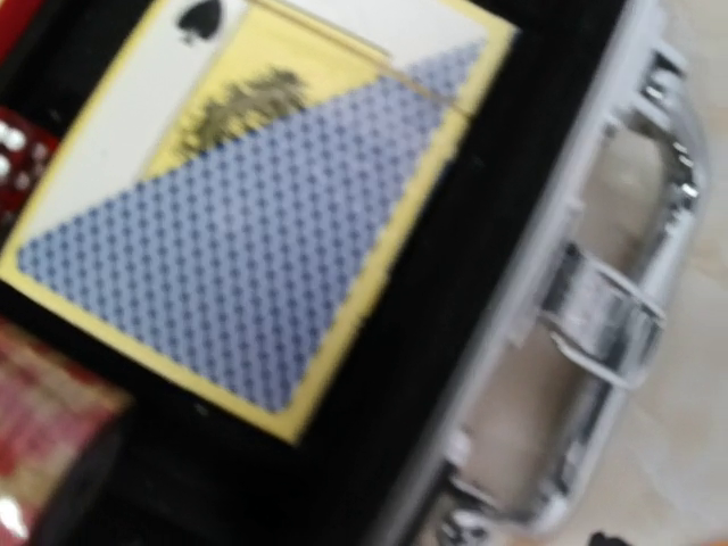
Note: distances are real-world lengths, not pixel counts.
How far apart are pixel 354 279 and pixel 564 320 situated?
3.9 centimetres

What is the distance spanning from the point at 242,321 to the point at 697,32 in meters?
0.14

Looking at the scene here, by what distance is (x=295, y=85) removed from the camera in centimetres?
10.2

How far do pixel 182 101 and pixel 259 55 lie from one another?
0.054ft

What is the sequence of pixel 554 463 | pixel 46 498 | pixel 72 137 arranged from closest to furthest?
pixel 46 498 < pixel 72 137 < pixel 554 463

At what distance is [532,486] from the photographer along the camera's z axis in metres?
0.12

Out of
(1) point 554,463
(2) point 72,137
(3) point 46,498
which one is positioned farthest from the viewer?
(1) point 554,463

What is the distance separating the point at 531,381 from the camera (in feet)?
0.42

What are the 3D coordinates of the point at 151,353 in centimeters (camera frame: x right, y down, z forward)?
(-3.6, 1.4, 9.7)

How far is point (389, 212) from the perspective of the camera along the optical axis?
102 millimetres

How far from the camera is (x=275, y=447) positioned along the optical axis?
0.10 metres

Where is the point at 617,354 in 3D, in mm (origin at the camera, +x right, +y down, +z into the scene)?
(55, 17, 116)

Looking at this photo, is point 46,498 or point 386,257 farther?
point 386,257

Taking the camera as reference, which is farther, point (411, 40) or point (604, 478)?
point (604, 478)

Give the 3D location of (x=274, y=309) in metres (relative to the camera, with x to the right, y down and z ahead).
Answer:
(-0.014, 0.006, 0.100)

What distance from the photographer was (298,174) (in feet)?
0.33

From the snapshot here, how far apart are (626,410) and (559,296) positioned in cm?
5.0

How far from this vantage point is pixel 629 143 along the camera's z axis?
0.439 feet

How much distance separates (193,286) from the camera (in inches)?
3.88

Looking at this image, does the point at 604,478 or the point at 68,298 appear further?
the point at 604,478

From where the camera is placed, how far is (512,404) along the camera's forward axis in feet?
0.42

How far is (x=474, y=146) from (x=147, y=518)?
10.0 cm

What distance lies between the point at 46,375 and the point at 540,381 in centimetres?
10.1
